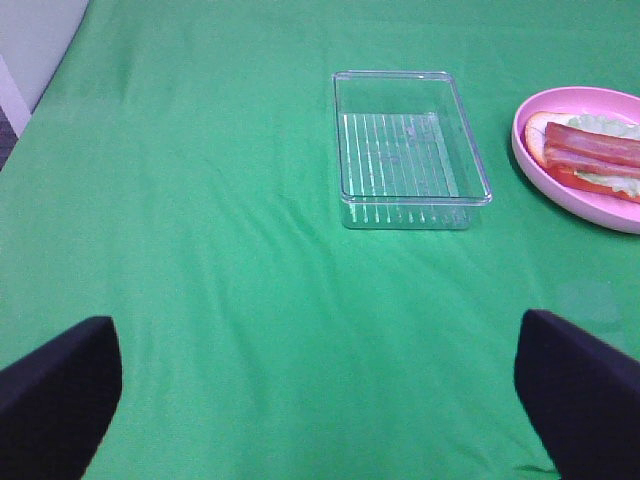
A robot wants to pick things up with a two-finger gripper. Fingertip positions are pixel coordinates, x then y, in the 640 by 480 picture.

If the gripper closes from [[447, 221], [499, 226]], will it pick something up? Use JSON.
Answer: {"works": false, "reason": "finger_hits_object"}

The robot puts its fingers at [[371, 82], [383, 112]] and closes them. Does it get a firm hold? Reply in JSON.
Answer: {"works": true}

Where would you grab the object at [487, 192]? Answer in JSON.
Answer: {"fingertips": [[438, 155], [484, 158]]}

